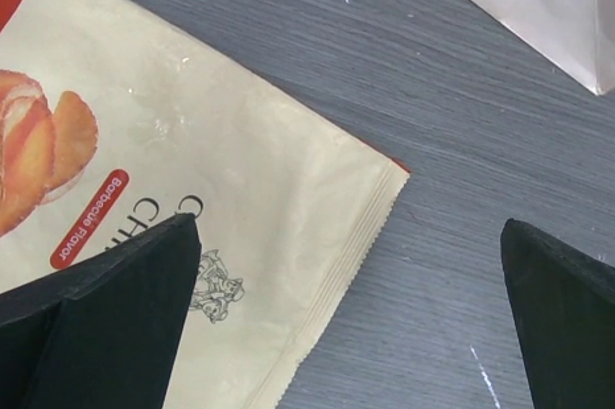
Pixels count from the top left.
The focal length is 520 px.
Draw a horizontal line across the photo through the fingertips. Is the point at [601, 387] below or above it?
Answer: In the photo, the point at [601, 387] is below the fingertips.
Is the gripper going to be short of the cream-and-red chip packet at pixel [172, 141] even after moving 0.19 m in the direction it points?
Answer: no
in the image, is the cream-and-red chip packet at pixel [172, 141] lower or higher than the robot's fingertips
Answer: The cream-and-red chip packet at pixel [172, 141] is higher in the image.
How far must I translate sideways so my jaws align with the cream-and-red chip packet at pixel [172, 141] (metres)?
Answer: 0.085 m left, more or less.
